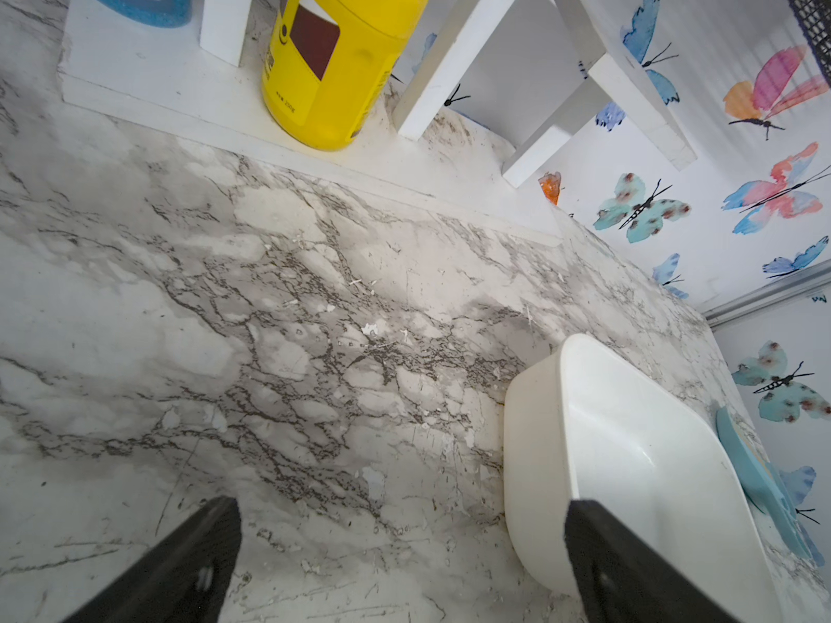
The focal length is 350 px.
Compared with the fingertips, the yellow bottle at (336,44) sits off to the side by 0.036 meters to the left.
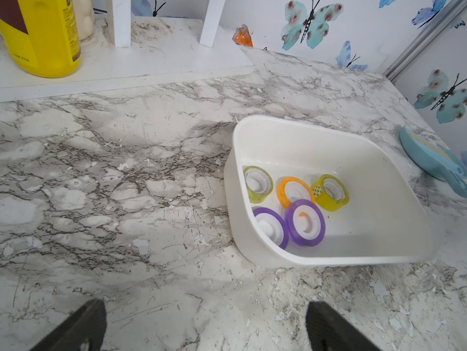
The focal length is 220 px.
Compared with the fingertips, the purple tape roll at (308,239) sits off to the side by 0.123 meters to the right.
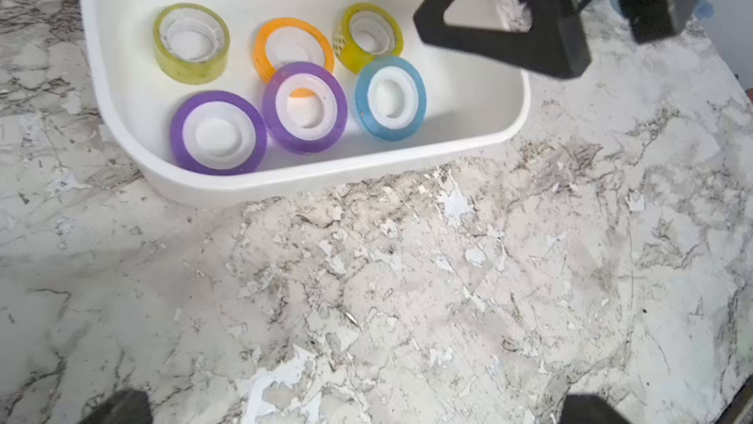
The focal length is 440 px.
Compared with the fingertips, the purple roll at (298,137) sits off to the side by 0.034 meters to the left.
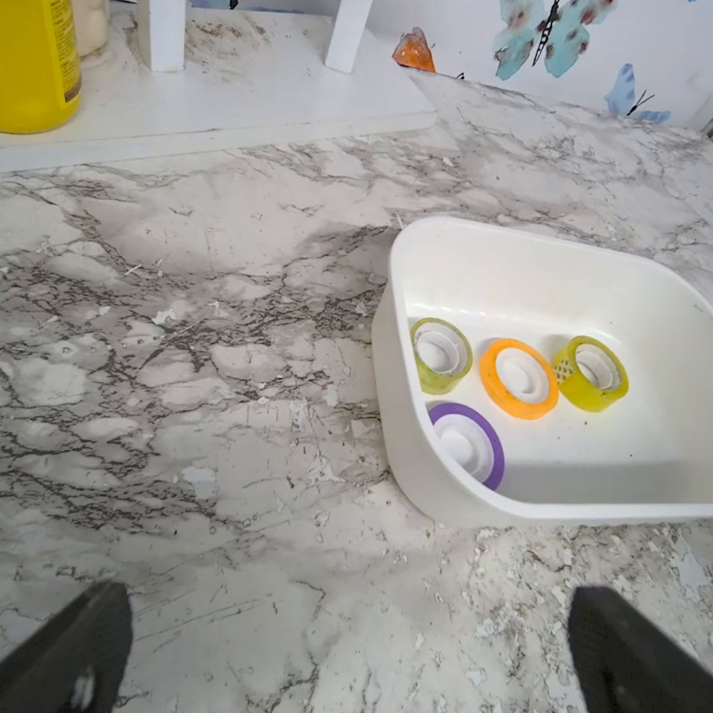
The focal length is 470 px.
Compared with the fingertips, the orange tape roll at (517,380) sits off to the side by 0.109 meters to the right.
